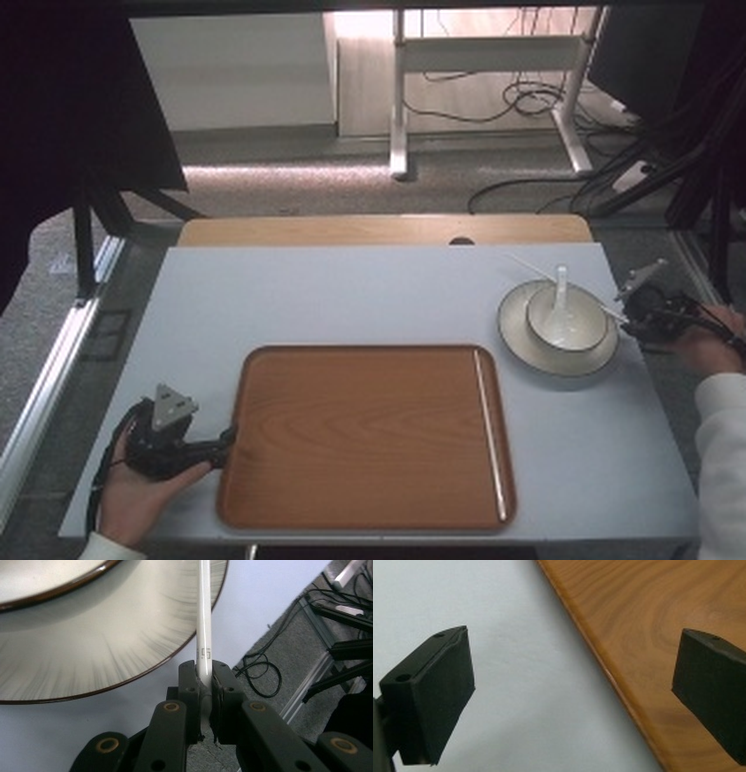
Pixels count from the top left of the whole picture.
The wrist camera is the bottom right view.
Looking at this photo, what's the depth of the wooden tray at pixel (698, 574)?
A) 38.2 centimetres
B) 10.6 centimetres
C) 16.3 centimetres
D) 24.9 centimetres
C) 16.3 centimetres
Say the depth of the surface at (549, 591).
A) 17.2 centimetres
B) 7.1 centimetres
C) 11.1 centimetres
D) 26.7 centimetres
A) 17.2 centimetres
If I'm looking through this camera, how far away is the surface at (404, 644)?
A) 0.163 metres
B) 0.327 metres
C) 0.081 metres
A) 0.163 metres
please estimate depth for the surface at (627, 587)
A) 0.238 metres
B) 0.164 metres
B) 0.164 metres
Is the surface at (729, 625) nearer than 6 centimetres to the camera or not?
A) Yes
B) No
B) No
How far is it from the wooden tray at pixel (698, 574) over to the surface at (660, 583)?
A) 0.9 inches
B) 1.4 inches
A) 0.9 inches
